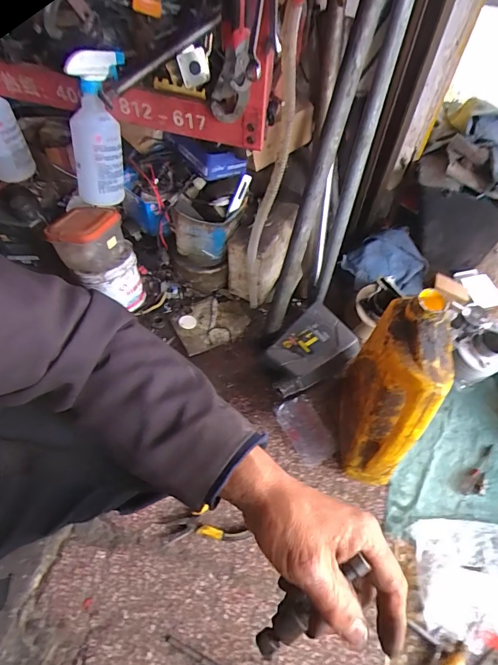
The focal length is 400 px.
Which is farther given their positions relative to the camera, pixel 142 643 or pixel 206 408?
pixel 142 643

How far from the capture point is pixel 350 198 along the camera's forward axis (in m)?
0.76

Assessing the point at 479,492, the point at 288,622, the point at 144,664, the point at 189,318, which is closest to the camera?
the point at 288,622

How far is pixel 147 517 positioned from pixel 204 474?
453 mm

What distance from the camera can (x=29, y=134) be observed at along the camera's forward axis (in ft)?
2.91

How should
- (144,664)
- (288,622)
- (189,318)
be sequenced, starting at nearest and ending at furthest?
(288,622) → (144,664) → (189,318)

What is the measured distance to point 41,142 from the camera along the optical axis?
0.90 meters

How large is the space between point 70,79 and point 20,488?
0.58m

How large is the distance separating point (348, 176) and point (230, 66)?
316 millimetres

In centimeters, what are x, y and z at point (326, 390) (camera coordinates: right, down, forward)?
(16.0, 12.0, 83.4)

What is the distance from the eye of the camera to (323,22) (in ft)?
2.37

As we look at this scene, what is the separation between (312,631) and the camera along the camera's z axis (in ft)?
0.89

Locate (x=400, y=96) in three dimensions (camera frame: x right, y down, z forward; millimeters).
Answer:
(303, -472, 809)

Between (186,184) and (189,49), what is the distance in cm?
24.1

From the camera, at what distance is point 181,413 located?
1.047ft

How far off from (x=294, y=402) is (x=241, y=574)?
312mm

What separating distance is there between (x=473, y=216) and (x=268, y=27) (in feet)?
2.11

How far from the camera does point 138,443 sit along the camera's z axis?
32.4 cm

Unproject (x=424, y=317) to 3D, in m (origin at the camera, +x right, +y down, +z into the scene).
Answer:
(0.248, -0.021, 0.570)

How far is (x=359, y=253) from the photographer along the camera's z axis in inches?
37.21

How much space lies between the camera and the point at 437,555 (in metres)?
0.65

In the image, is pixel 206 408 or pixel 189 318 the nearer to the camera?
pixel 206 408
